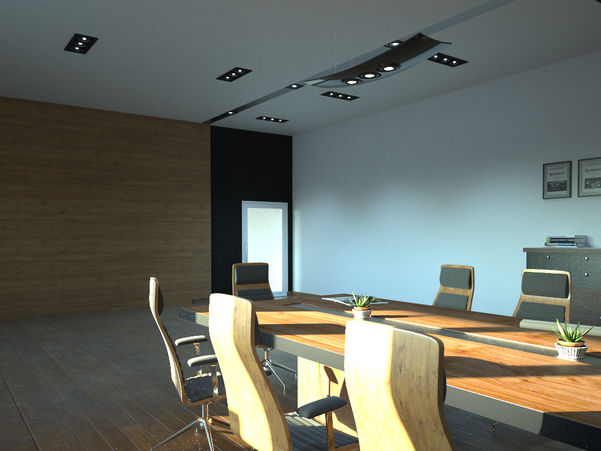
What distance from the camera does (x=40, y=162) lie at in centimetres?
897

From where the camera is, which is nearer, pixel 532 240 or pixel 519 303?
pixel 519 303

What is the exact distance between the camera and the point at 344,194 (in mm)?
10622

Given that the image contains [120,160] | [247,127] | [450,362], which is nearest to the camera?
[450,362]

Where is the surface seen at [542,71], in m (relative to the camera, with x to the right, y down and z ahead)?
(3.33, -2.44, 7.14)

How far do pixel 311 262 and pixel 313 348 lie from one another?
346 inches

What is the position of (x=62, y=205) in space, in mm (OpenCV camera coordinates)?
(-4205, -782, 9186)

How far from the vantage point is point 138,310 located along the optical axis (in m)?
9.69

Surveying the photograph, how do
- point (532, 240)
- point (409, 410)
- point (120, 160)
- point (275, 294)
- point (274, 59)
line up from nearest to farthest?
point (409, 410) < point (274, 59) < point (532, 240) < point (120, 160) < point (275, 294)

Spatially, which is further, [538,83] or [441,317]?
[538,83]

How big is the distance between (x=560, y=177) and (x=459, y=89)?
2271 millimetres

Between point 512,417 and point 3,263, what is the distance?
8915mm

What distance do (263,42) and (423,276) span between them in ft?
15.6

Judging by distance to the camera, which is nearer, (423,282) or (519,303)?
(519,303)

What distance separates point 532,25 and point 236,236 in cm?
717

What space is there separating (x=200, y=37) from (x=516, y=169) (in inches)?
185

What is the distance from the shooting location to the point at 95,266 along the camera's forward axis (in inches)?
375

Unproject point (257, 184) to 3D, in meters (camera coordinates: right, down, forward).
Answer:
(-0.95, -1.46, 11.60)

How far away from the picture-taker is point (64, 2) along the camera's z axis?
517 centimetres

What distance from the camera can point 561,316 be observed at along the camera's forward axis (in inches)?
152

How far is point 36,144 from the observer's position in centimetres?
892

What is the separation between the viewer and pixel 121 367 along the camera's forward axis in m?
5.49

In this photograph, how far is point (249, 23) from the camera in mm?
5699
